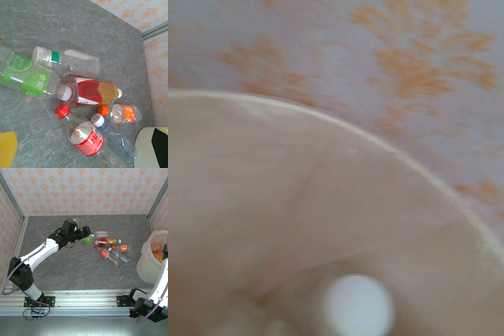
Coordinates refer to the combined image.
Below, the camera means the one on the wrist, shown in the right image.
Operator: Along the gripper's pointing direction, how far is the fingertip plane from the white-capped bottle at (x=357, y=312) in centimeters? Answer in JSON.
Robot: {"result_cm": 8.1}
Operator: Sighting down the gripper, is the white-capped bottle at (x=357, y=312) within 3.5 centimetres of that line? Answer in JSON.
Robot: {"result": false}
